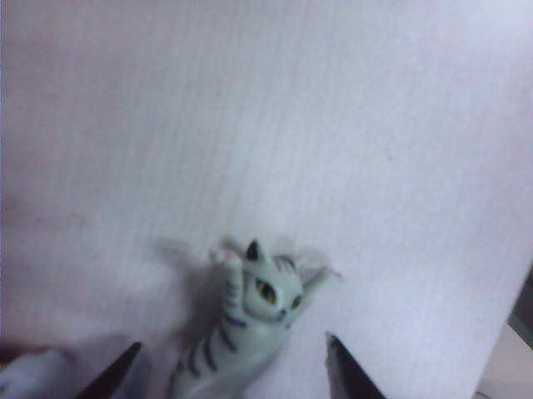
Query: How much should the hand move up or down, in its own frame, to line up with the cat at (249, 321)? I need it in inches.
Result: 0.2 in up
